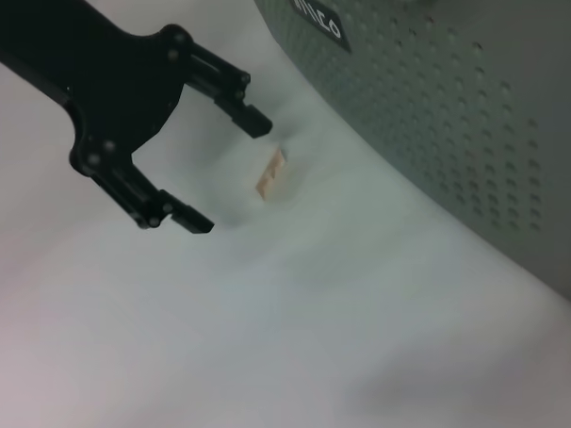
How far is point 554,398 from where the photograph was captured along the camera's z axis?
24.1cm

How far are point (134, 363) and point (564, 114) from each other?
0.259 metres

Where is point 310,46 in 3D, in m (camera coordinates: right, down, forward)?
(0.014, -0.091, 0.310)

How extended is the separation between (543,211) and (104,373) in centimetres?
25.0

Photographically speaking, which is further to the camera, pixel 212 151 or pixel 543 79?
pixel 212 151

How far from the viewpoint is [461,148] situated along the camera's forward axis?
225mm

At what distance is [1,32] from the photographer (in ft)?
0.735

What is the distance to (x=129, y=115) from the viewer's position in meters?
0.263

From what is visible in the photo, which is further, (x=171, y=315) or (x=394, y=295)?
(x=171, y=315)

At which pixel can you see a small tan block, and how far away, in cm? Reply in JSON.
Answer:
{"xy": [272, 174], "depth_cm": 35.4}

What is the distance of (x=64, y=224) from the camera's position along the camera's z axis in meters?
0.409

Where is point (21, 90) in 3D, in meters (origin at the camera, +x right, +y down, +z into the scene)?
(-0.240, -0.112, 0.523)

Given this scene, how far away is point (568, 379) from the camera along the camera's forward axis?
243mm

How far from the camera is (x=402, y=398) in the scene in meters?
0.263

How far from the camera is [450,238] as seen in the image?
0.295 metres

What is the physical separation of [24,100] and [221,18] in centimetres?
19.4

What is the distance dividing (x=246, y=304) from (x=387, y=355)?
85 millimetres

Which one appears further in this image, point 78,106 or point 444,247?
point 444,247
